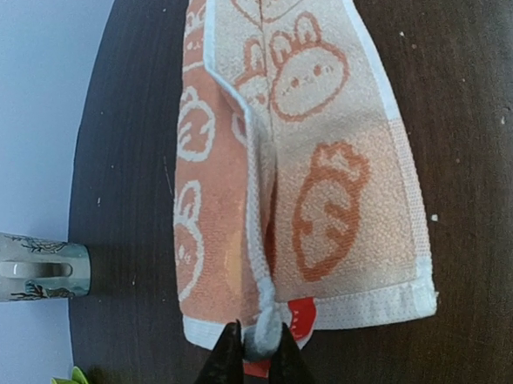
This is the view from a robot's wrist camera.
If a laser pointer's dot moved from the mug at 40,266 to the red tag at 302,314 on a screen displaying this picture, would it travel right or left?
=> right
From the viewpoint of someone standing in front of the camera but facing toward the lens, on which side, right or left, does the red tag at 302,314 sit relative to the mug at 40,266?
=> left
